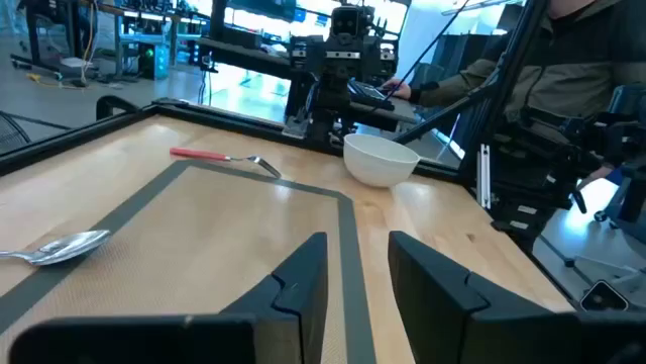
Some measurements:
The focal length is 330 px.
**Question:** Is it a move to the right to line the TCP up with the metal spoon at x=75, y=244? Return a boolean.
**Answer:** False

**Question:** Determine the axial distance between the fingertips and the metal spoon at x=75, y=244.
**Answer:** The gripper's remaining advance to be level with the metal spoon at x=75, y=244 is 15.7 centimetres.

